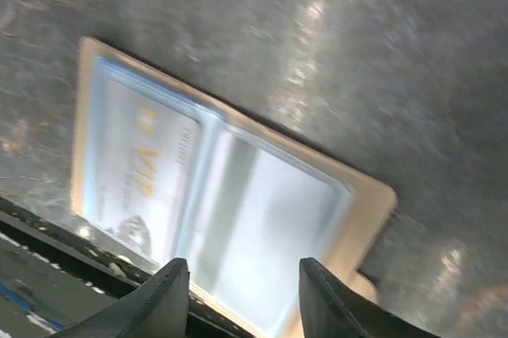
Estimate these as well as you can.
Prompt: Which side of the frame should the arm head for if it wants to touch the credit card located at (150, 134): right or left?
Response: left

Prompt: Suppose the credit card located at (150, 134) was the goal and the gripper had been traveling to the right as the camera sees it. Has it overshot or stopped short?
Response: overshot

